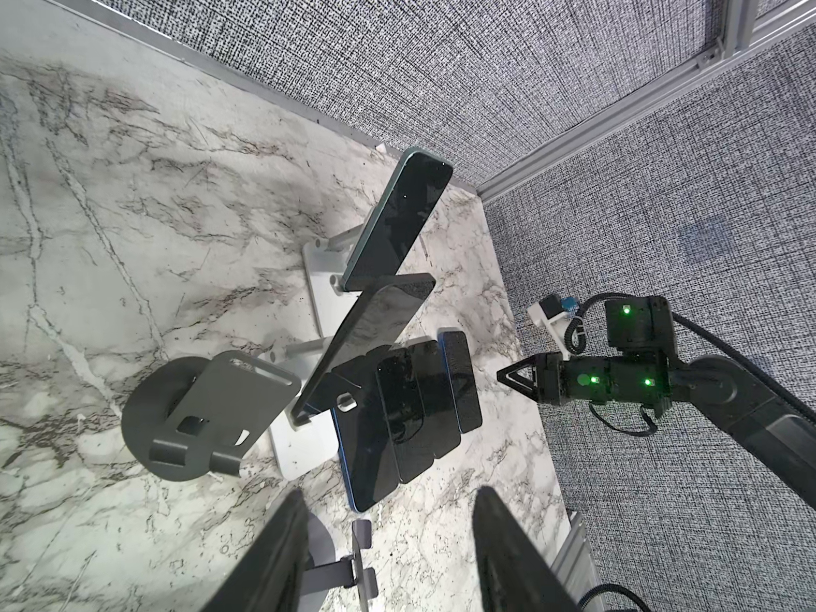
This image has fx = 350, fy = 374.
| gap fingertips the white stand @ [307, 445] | 10.1 inches. |
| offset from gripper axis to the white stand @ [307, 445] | 2.9 inches to the left and 6.6 inches down. |
